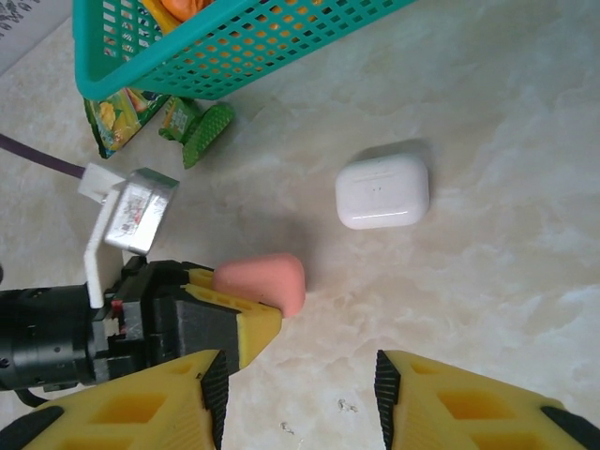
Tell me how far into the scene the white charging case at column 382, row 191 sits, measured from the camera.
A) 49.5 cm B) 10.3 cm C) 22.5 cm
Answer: C
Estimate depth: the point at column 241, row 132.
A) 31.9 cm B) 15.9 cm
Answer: A
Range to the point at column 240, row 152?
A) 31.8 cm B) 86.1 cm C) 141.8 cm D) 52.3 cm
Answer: A
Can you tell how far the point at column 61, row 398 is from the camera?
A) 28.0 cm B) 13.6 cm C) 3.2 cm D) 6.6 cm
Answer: D
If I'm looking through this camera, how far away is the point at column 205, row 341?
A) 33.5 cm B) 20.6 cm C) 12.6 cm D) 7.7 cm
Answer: B
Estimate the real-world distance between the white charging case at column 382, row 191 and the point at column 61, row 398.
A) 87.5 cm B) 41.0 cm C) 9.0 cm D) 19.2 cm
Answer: D
